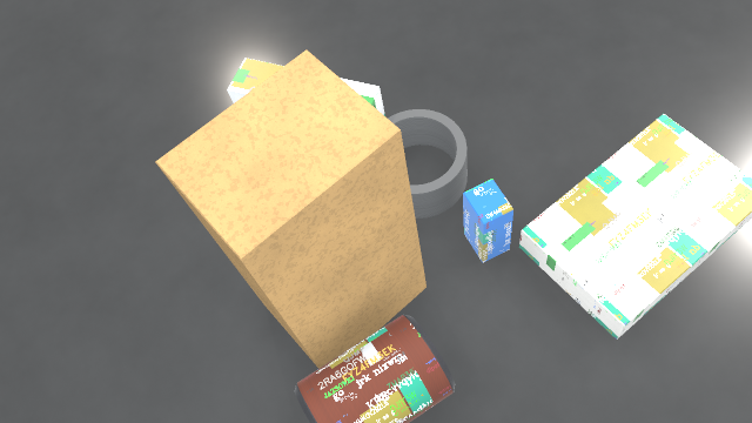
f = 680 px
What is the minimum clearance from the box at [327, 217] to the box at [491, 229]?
56 mm.
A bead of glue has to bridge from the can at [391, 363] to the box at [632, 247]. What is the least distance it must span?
126 mm.
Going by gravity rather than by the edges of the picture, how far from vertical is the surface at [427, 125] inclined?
0 degrees.
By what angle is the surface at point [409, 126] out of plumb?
0 degrees.
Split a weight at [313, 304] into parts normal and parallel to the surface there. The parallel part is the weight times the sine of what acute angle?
90 degrees.
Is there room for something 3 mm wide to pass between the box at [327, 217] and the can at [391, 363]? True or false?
True.
